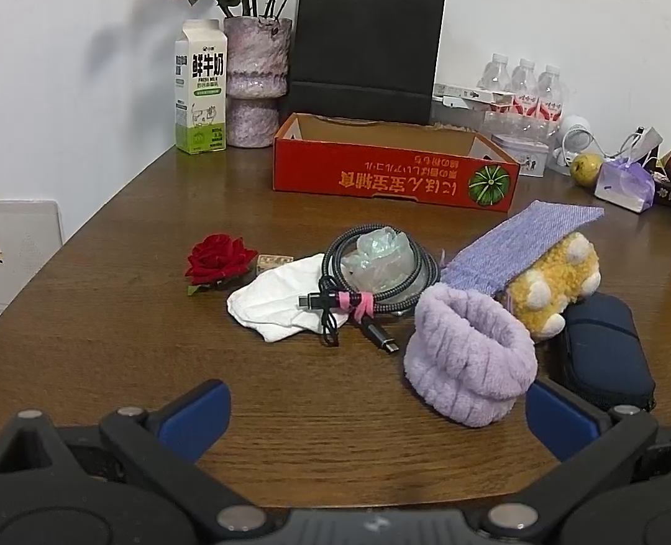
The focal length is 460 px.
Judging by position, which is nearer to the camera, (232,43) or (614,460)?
(614,460)

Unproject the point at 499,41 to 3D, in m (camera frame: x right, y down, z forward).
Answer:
(0.332, -0.480, 0.835)

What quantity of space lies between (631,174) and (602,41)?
36.8cm

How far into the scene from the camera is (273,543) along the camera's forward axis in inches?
2.15

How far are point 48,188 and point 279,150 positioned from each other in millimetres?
725

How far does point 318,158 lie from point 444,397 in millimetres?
400

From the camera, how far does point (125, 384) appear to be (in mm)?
270

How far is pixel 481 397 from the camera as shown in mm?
247

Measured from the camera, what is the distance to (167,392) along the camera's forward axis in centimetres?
26.9

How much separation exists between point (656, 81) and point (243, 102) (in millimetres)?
948

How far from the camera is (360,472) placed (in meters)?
0.228

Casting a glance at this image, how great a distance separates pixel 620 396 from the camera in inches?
9.98

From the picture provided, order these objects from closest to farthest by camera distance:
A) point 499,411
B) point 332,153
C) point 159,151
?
point 499,411, point 332,153, point 159,151

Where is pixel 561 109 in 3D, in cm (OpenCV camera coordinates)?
(47.0, -34.6, 85.4)

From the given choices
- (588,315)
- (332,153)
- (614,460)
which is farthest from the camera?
(332,153)

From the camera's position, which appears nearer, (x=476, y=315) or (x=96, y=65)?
(x=476, y=315)

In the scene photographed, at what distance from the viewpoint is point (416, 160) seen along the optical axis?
0.582 m

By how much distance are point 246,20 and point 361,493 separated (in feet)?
2.448

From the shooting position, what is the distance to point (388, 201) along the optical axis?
607 mm

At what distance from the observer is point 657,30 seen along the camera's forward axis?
2.596 feet

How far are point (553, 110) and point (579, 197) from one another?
0.237 meters

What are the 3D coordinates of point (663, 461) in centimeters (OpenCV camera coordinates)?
(6.8, 4.1, 7.4)

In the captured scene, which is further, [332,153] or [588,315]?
[332,153]
